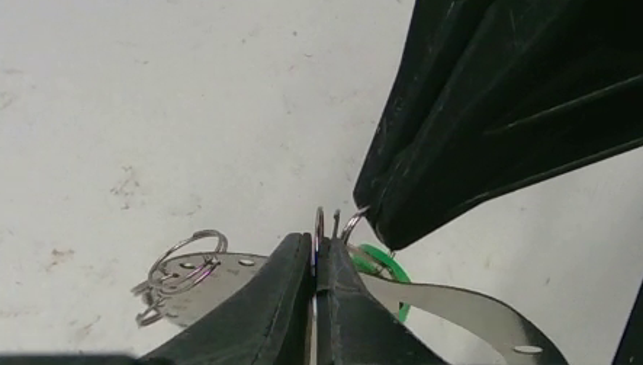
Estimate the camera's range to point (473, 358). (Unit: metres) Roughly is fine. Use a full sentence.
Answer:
From the viewpoint of this photo, point (473, 358) is 0.40 m away.
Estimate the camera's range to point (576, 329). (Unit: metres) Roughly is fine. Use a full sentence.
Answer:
From the viewpoint of this photo, point (576, 329) is 0.41 m away.
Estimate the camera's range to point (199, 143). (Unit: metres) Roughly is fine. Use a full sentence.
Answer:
From the viewpoint of this photo, point (199, 143) is 0.49 m away.
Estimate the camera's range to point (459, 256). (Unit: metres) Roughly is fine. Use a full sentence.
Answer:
From the viewpoint of this photo, point (459, 256) is 0.44 m away.
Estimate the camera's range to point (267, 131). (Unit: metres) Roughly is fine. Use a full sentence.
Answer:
From the viewpoint of this photo, point (267, 131) is 0.50 m away.
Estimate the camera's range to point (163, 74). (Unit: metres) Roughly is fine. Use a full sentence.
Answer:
From the viewpoint of this photo, point (163, 74) is 0.53 m away.
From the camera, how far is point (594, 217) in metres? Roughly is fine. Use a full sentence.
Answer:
Point (594, 217) is at a depth of 0.46 m.
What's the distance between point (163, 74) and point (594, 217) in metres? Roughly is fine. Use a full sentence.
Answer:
The estimated distance from point (594, 217) to point (163, 74) is 0.36 m.
